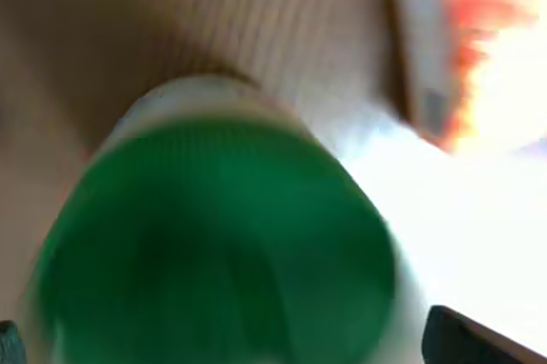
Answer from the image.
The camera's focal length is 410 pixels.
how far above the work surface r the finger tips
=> 6.3 cm
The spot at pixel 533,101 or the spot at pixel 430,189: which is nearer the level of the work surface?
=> The spot at pixel 430,189
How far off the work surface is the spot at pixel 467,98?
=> 3.0 cm
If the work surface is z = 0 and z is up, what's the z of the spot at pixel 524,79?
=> 3.2 cm
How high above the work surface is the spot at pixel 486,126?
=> 3.1 cm
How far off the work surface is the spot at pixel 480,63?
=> 3.1 cm
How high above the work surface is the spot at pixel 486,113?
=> 3.1 cm
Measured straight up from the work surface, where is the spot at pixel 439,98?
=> 2.2 cm
